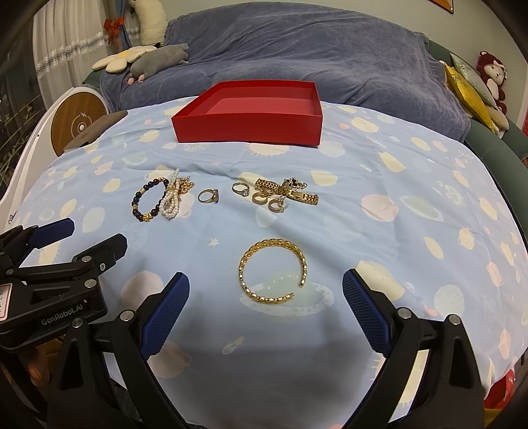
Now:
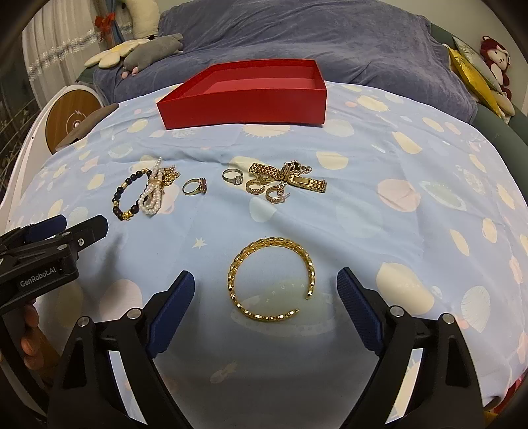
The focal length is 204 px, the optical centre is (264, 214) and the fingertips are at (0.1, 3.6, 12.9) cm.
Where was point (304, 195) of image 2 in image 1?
[299, 207]
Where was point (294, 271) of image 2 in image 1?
[290, 265]
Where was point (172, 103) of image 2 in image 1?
[185, 120]
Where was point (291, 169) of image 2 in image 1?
[289, 185]
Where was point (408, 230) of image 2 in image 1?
[385, 236]
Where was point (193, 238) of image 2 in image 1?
[208, 238]
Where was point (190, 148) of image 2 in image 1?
[201, 161]
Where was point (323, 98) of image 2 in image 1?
[319, 123]
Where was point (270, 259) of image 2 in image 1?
[271, 256]
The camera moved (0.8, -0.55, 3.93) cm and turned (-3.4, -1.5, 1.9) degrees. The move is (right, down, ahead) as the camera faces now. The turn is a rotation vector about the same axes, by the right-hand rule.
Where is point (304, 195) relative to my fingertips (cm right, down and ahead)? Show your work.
Match in image 1: (299, 207)
Lens distortion: small
Corrected for the turn = (299, 207) rotated by (3.4, 1.5, -1.9) degrees = (304, 194)
Parallax in y = 194 - 195 = -1 px, too small to triangulate
Depth ~ 17.3 cm
Right of the camera = (x - centre x) * depth / focal length = (304 - 264) * 17.3 / 204 = 3.4 cm
Down from the camera = (y - centre y) * depth / focal length = (195 - 214) * 17.3 / 204 = -1.6 cm
From the fingertips = (right, down, depth) - fingertips = (3.4, -1.6, 17.3) - (0.1, 3.6, 12.9) = (3.3, -5.2, 4.4) cm
Is that point where the fingertips would close? no
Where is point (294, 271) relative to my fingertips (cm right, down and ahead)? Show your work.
Match in image 1: (290, 265)
Lens distortion: small
Corrected for the turn = (290, 265) rotated by (3.4, 1.5, -1.9) degrees = (297, 252)
Parallax in y = 252 - 271 = -19 px
Pixels from centre = 252 - 214 = 38 px
Depth = (focal length * move down - pixels from centre * move ahead) / parallax = (204 * (-0.55) - 38 * 3.93) / (-19) = (-112.2 - 149.34) / (-19) = -261.54 / (-19) = 13.8 cm
Right of the camera ~ 2.1 cm
Down from the camera ~ 4.0 cm
From the fingertips = (right, down, depth) - fingertips = (2.1, 4.0, 13.8) - (0.1, 3.6, 12.9) = (2.0, 0.4, 0.9) cm
Is that point where the fingertips would close? maybe
